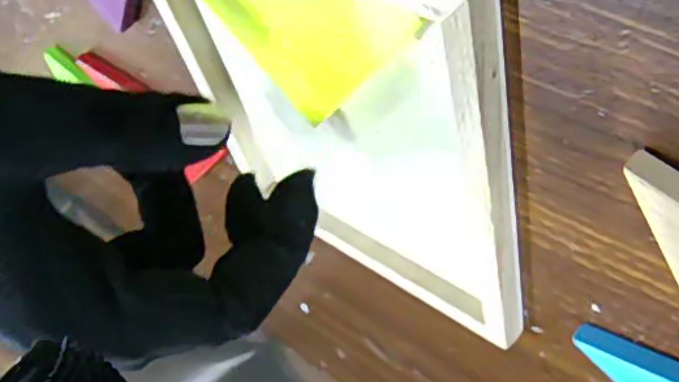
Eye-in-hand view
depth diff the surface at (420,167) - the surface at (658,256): 2.3 inches
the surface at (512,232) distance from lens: 9.6 inches
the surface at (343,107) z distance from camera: 10.5 inches
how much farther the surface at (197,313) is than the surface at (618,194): 1.2 inches
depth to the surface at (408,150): 10.1 inches
